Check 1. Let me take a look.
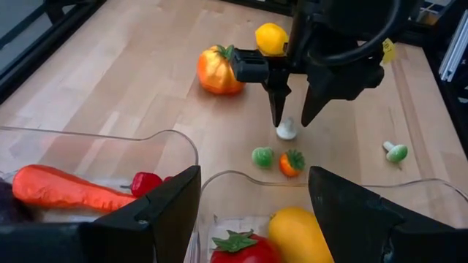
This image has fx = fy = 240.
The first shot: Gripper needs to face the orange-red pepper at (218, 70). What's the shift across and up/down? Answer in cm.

Left 3.6 cm and up 2.4 cm

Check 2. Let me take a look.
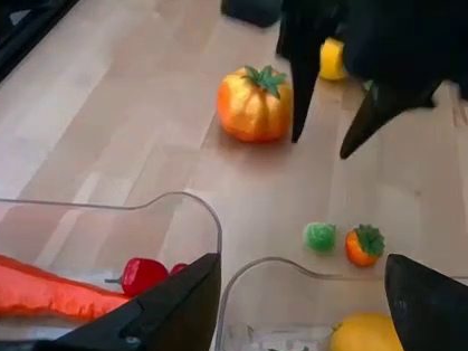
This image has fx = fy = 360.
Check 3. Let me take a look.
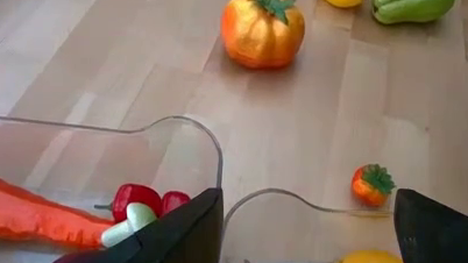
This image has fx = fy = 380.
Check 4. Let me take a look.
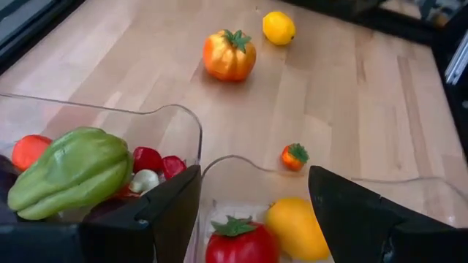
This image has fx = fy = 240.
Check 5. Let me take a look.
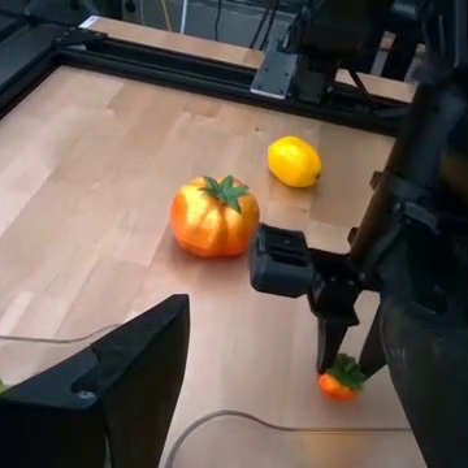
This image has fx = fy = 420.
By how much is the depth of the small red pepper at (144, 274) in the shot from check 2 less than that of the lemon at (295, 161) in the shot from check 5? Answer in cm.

18.6 cm

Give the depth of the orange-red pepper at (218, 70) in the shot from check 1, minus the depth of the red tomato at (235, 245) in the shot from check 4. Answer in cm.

14.3 cm

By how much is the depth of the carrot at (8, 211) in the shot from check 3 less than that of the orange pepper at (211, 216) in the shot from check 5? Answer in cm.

11.5 cm

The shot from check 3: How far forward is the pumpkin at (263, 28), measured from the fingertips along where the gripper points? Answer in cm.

25.8 cm

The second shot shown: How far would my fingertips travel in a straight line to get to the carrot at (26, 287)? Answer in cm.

23.5 cm

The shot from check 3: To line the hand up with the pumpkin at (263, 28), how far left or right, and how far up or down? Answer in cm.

Left 2.5 cm and up 3.2 cm

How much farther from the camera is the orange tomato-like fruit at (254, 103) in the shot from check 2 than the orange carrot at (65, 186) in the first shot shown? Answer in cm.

9.5 cm

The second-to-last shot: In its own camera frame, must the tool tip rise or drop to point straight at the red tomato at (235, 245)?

Down

